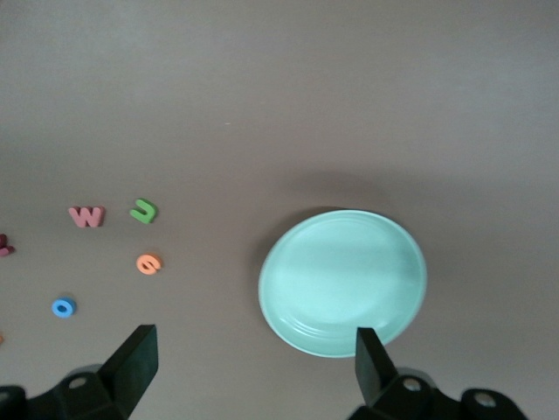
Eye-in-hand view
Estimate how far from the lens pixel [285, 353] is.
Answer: about 45.8 centimeters
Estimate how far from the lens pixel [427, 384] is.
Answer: about 10.5 centimeters
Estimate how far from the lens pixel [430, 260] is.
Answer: about 42.2 centimeters
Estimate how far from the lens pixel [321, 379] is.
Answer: about 47.2 centimeters
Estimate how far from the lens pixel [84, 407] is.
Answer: about 9.5 centimeters
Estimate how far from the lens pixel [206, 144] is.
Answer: about 37.3 centimeters
